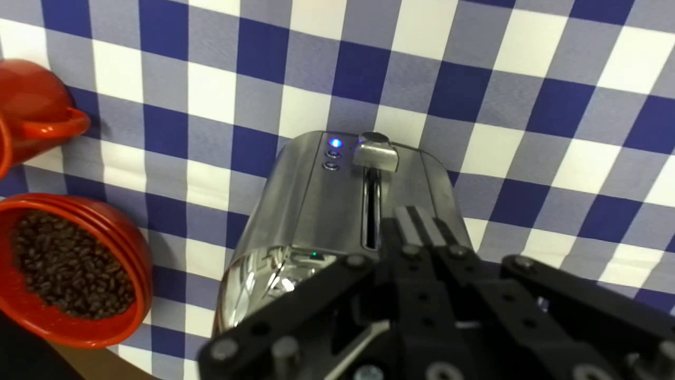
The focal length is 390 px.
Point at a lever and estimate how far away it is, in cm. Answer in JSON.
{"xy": [376, 157], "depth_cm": 27.1}
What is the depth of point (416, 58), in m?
0.303
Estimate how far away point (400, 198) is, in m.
0.241
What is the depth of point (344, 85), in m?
0.318
